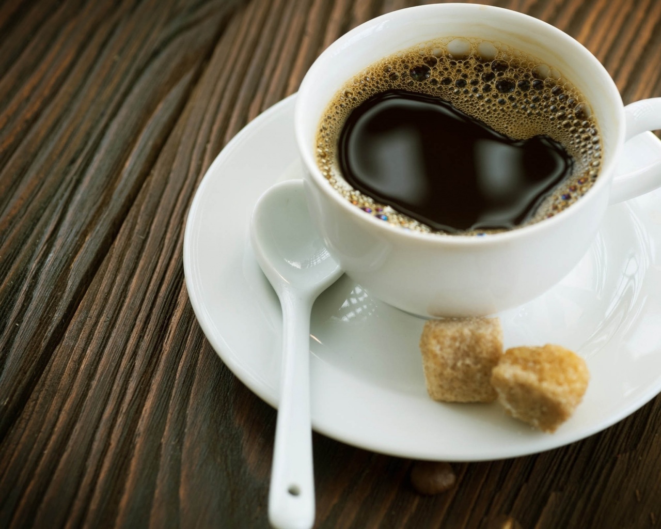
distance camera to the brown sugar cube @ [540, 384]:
216 millimeters.
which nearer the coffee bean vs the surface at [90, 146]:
The coffee bean.
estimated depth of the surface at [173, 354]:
261 millimeters.
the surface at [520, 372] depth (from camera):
218 millimeters.
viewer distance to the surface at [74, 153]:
320 millimeters.
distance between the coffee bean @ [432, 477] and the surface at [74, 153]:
171 millimeters.
